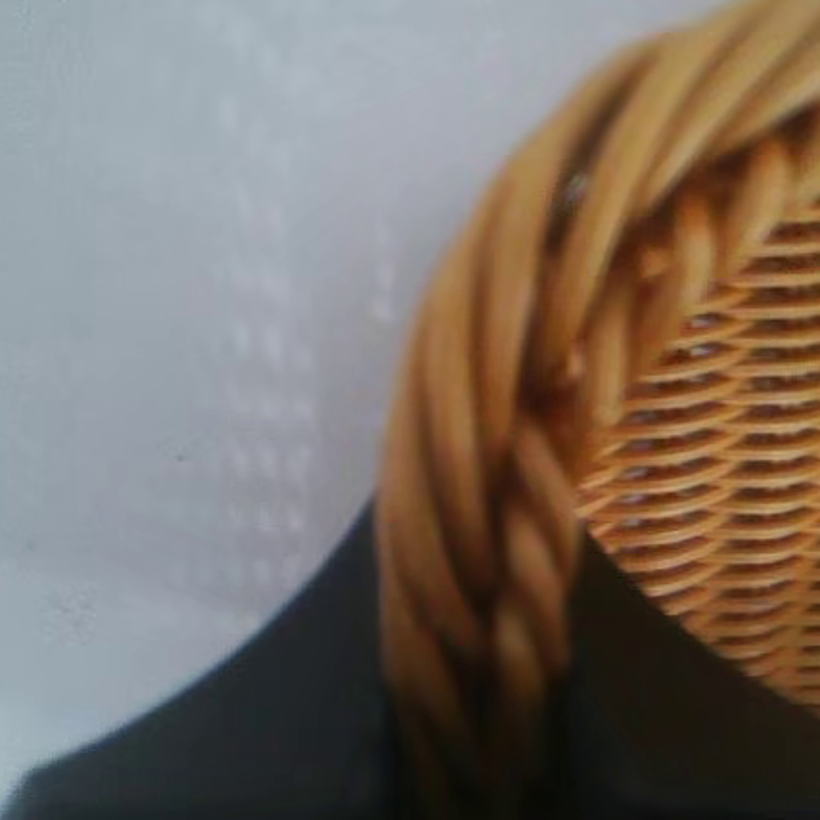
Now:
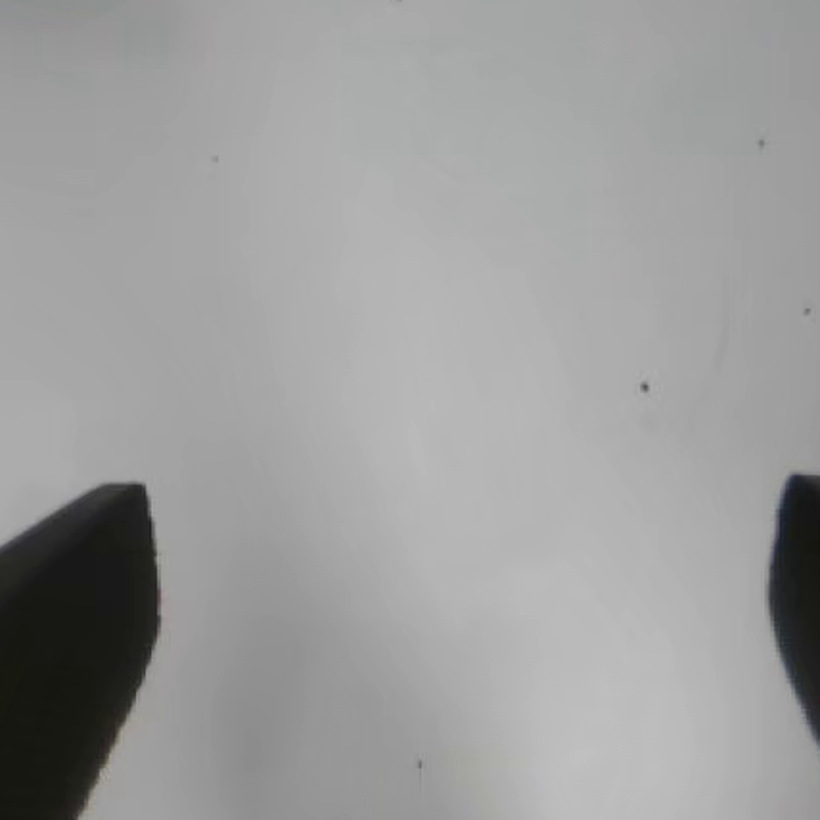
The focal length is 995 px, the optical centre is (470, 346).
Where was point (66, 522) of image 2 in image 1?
on the gripper
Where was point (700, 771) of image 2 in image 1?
out of view
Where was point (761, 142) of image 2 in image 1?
out of view
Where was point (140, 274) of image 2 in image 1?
out of view
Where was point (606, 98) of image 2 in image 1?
out of view
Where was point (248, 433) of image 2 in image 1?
out of view
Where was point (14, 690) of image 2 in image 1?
on the gripper
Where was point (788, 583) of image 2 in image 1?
on the gripper
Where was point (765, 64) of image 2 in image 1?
out of view
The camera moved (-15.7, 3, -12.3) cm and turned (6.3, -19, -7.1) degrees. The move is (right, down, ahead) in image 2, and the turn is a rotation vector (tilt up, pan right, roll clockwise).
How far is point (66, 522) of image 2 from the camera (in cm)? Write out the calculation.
In image 1: it moves with the camera, so can't triangulate
Estimated depth ≈ 10.7 cm
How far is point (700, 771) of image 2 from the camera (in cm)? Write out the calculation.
In image 1: out of view, so can't triangulate
Estimated depth ≈ 34.6 cm
